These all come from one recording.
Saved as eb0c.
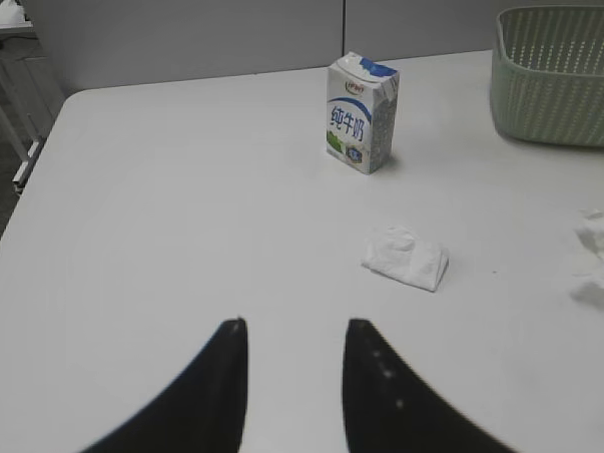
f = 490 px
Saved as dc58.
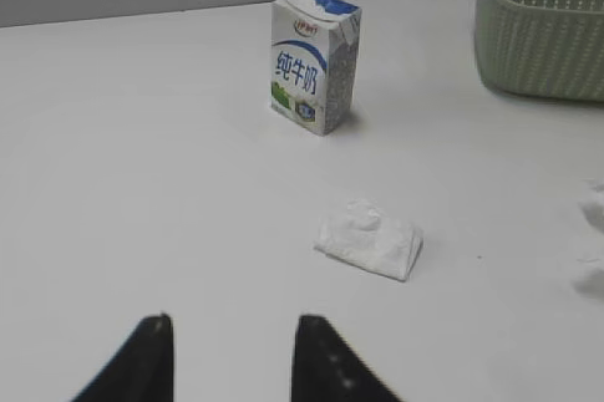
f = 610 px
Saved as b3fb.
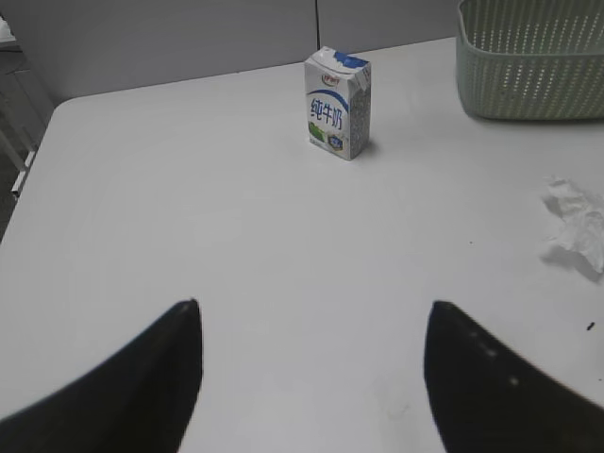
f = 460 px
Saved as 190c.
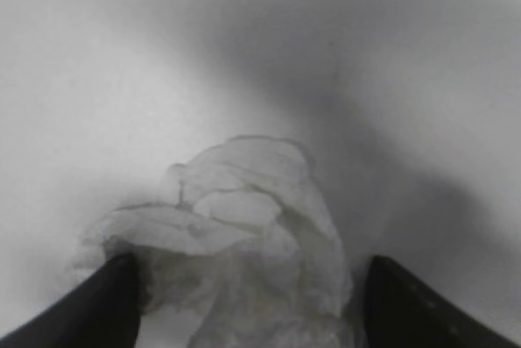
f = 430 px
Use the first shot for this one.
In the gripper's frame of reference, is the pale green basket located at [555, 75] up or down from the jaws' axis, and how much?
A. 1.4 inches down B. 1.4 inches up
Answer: B
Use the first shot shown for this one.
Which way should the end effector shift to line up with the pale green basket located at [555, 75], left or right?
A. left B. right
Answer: B
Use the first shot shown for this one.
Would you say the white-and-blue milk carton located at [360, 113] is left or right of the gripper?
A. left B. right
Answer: B
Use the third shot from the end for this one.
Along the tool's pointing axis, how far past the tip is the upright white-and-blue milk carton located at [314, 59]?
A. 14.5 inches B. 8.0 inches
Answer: A
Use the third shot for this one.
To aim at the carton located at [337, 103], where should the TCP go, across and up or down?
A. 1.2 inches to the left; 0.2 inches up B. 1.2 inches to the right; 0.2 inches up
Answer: B
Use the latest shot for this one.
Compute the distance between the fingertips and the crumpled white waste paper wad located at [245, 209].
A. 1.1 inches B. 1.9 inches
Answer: A
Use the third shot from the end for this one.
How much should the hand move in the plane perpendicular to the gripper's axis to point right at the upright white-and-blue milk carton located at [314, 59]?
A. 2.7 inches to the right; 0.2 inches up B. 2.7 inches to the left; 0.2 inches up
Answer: A
